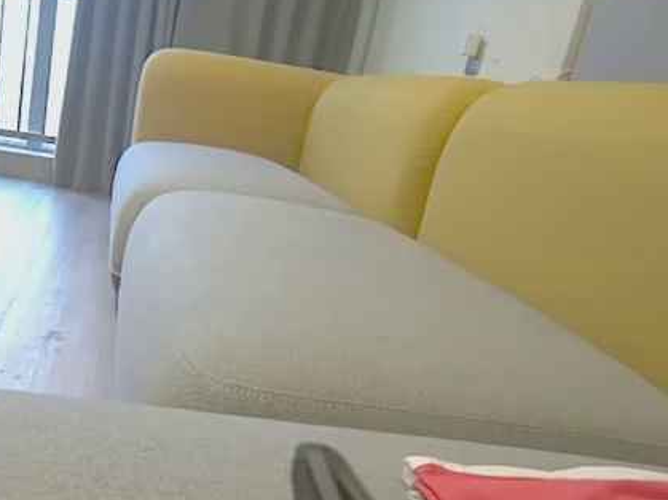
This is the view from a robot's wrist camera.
Determine whether the spot at pixel column 617, row 457 is positioned farther from the camera than the spot at pixel column 225, row 214.
=> nope
I'm checking: the spot at pixel column 421, row 37 further than 1.3 m from the camera?
=> yep
How long would a straight line from the spot at pixel column 225, row 214 to the spot at pixel column 380, row 343 be? Give it in m. Leave out the unit.
=> 0.65
which one closer to camera, the spot at pixel column 380, row 343 or the spot at pixel column 495, row 43?
=> spot at pixel column 380, row 343
4.5 m — is the spot at pixel column 188, row 120 closer than that to the camera?
=> yep
distance from camera to the spot at pixel column 286, row 207? Give it in m. Leave out the unit.
=> 1.57
Let me check the distance from the spot at pixel column 495, row 43 to the spot at pixel column 188, row 120. Give it in m. Leave out the unit.
=> 1.05
